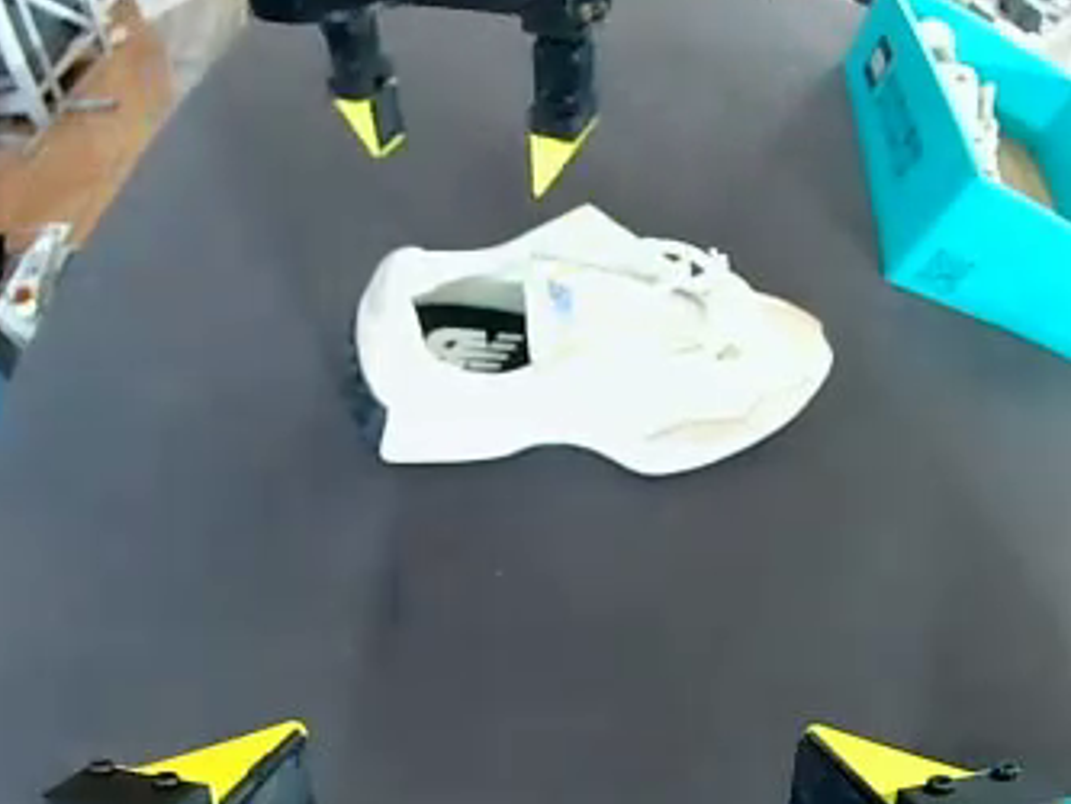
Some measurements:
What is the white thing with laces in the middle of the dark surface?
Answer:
A sneaker
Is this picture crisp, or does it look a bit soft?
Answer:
It looks soft and a little blurry, with the brightest white areas washed out.
quick check: the teal box seen at (1011, 152) or the shoe seen at (593, 361) closer to cam?
Answer:
shoe
is the shoe seen at (593, 361) thinner than 0.08 m across
(yes/no)
Answer:
No
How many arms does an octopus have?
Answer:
An octopus has eight arms.
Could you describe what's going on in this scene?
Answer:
A white sneaker rests on its own in the middle of a dark grey surface, with yellow-tipped gripper fingers at the top and bottom of the view. An open turquoise box sits at the right, and a brownish floor shows at the upper left.
